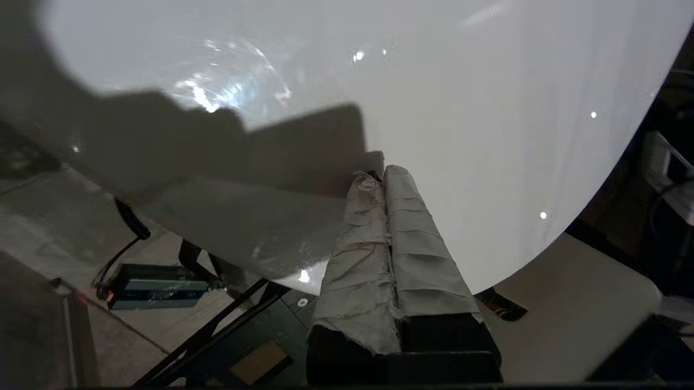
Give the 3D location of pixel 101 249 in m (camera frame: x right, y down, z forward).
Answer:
(-0.515, 0.104, 0.726)

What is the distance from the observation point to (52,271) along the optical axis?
2.286 ft

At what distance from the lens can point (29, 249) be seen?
653mm

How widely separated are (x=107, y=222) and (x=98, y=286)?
0.159 metres

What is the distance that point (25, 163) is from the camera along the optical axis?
57.6cm

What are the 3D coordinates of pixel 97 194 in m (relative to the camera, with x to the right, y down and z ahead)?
(-0.481, -0.011, 0.667)

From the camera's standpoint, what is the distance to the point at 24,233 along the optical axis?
634mm

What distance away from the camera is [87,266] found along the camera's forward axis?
0.730 m

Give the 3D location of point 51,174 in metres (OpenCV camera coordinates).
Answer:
(-0.519, -0.044, 0.606)

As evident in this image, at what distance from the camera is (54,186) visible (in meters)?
0.620

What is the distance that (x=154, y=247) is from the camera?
30.78 inches

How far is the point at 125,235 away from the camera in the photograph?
73.4 cm

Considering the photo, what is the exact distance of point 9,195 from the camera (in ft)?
1.941
